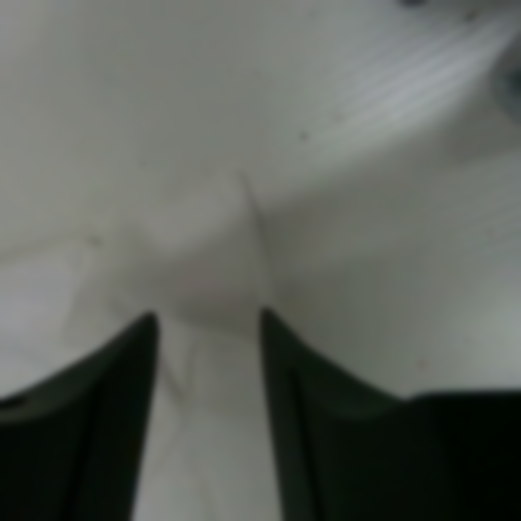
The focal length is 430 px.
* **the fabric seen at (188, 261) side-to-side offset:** 0.9 cm to the left
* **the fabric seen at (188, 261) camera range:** 18.6 cm
